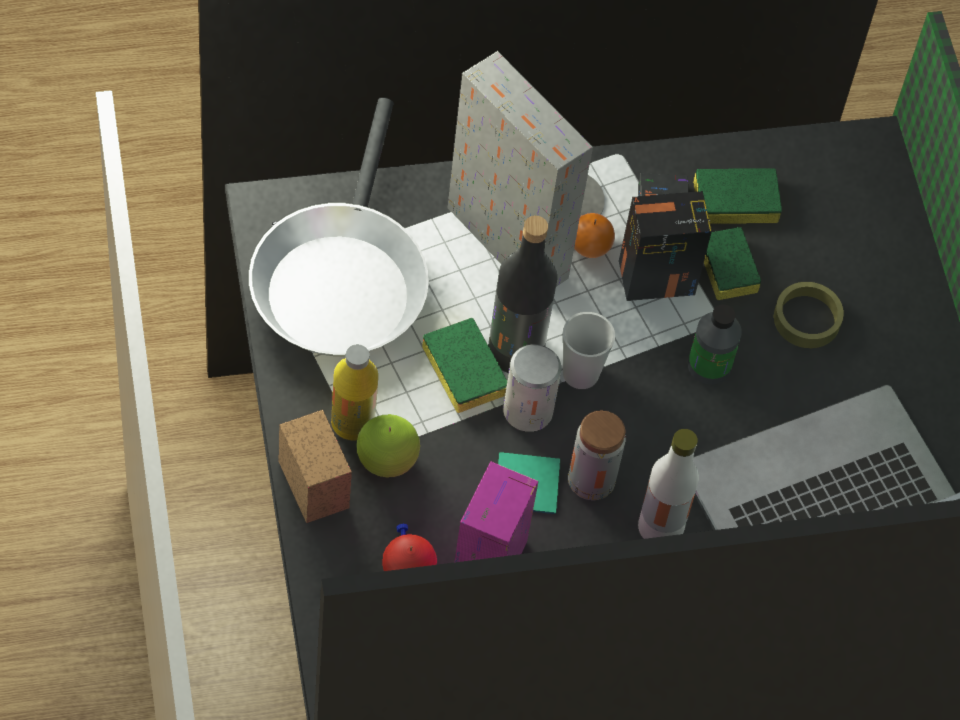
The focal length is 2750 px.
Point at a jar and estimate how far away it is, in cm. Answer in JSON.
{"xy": [597, 455], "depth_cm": 348.4}
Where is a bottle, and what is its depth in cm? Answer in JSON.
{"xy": [715, 345], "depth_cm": 361.2}
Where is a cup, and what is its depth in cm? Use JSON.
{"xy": [586, 348], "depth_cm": 367.4}
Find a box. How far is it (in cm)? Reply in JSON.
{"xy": [516, 164], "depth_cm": 355.9}
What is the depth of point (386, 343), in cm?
363.4
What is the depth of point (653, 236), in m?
3.617
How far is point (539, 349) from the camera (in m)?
3.556
